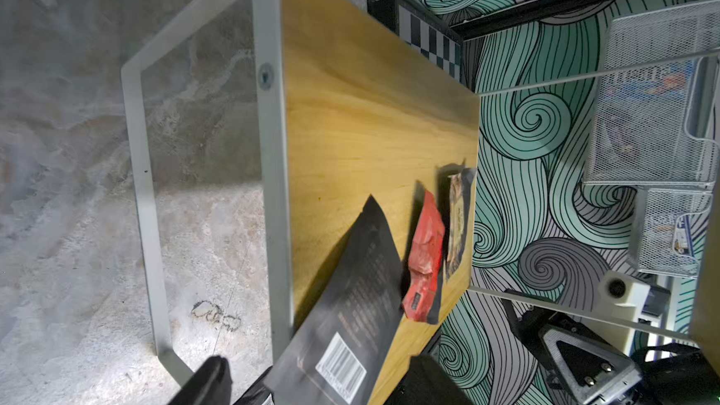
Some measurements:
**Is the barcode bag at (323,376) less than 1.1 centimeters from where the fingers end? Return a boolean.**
false

